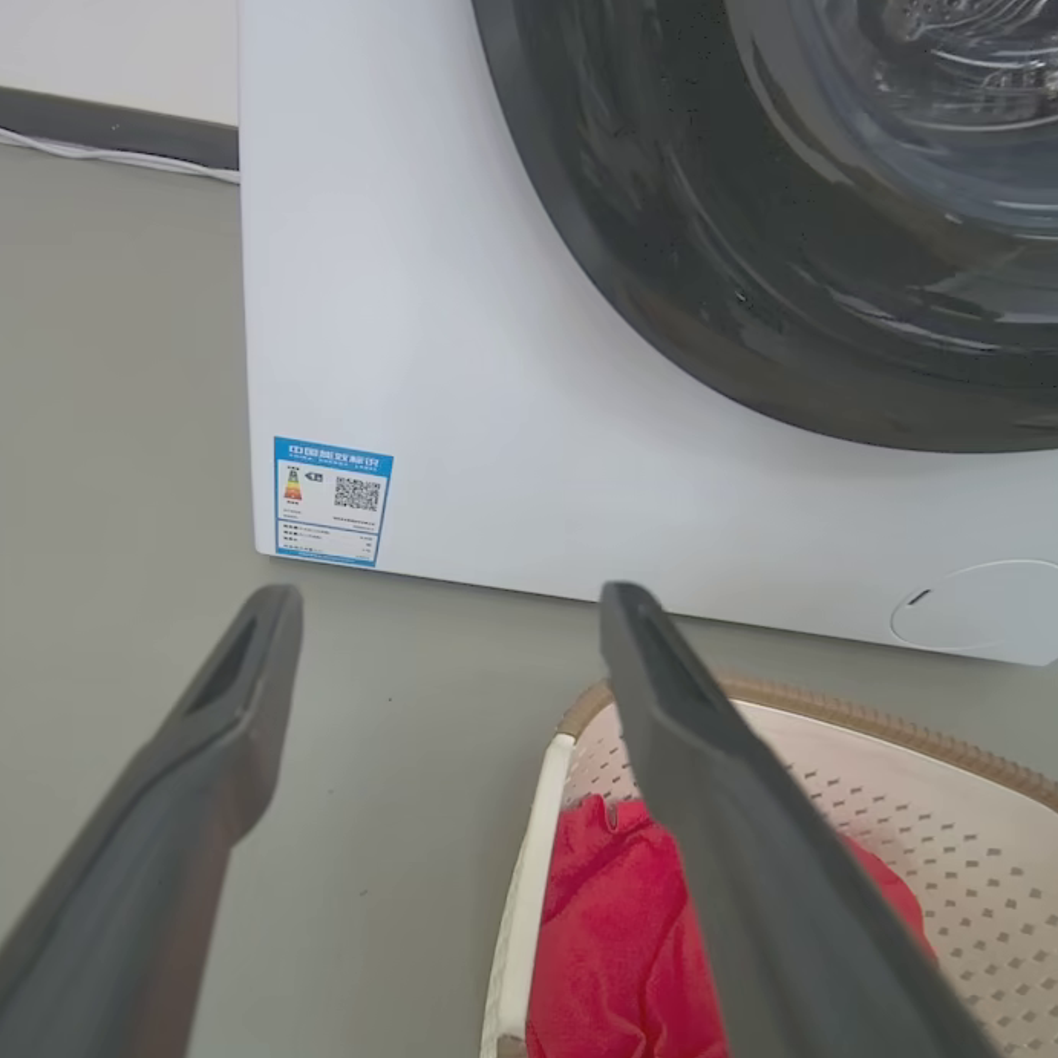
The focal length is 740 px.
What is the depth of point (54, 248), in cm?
70.1
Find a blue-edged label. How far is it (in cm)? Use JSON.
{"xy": [333, 481], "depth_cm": 42.5}
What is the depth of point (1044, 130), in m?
0.280
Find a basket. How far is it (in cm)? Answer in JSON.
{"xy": [1054, 925], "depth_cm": 34.2}
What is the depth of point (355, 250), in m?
0.308
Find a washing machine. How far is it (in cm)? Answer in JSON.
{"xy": [842, 297], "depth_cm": 29.2}
